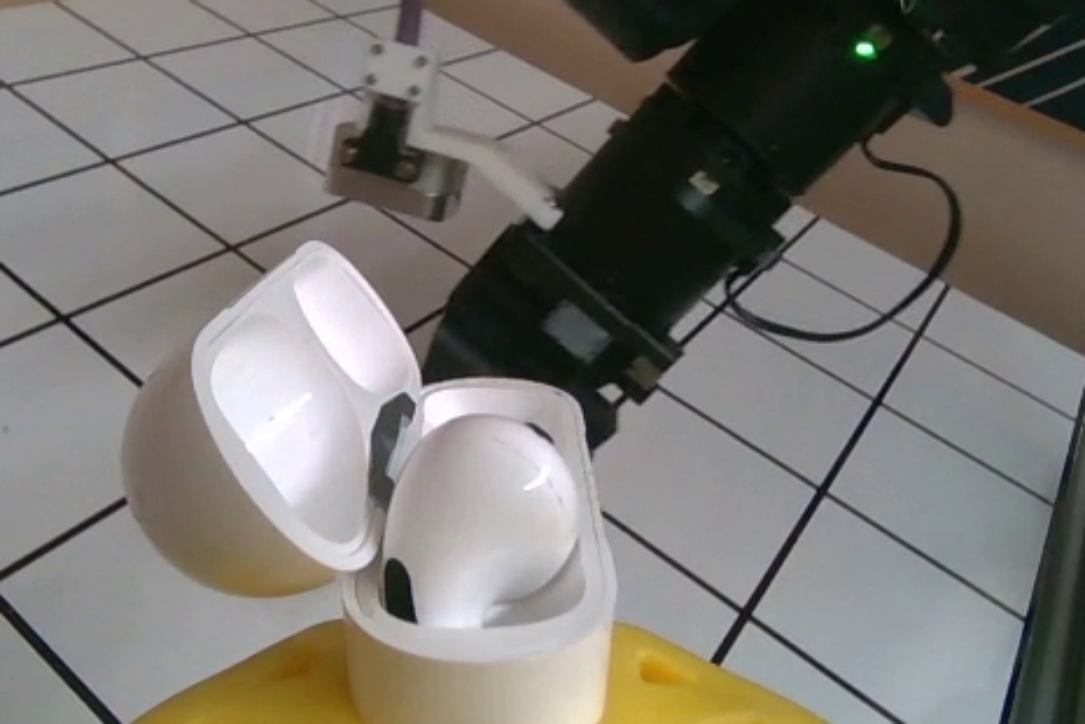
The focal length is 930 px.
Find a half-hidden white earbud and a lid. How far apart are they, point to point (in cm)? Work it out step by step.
Half-hidden white earbud: at (481, 519), depth ≈ 6.8 cm
Lid: at (306, 374), depth ≈ 7.8 cm
Gap across the image ≈ 1.8 cm
Depth gap = 7.8 - 6.8 = 1.0 cm
Straight-line distance = √(gap across the image² + depth gap²) = √(1.8² + 1.0²) = 2.1 cm
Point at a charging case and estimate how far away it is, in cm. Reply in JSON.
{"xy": [269, 440], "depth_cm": 6.8}
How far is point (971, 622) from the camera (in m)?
0.394
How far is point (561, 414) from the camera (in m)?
0.099
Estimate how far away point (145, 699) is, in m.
0.286
